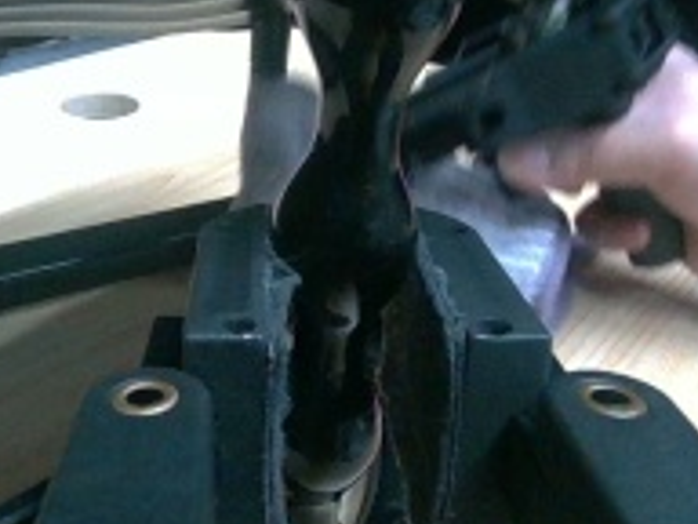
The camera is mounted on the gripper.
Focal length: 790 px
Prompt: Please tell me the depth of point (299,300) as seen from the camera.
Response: It's 9.7 centimeters away.

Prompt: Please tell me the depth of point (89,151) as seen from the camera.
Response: It's 41.9 centimeters away.

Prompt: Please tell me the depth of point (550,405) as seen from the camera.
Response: It's 7.5 centimeters away.

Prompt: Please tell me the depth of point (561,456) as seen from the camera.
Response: It's 7.1 centimeters away.

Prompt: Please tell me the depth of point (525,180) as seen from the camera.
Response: It's 29.2 centimeters away.

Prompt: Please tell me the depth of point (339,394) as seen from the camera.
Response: It's 10.0 centimeters away.

